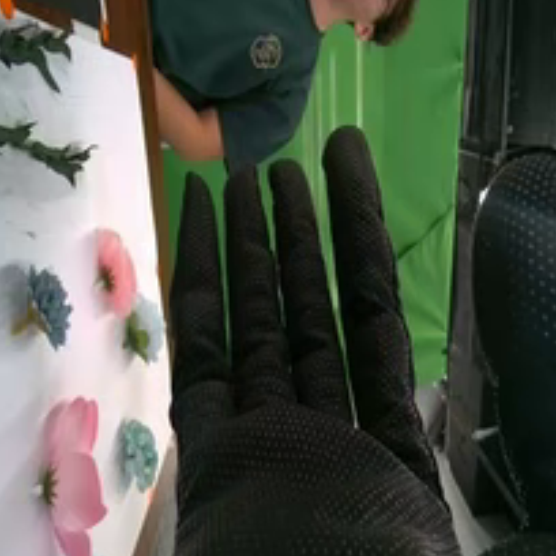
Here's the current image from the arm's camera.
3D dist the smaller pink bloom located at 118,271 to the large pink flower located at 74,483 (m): 0.112
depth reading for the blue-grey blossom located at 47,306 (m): 0.199
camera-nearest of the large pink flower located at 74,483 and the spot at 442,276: large pink flower located at 74,483
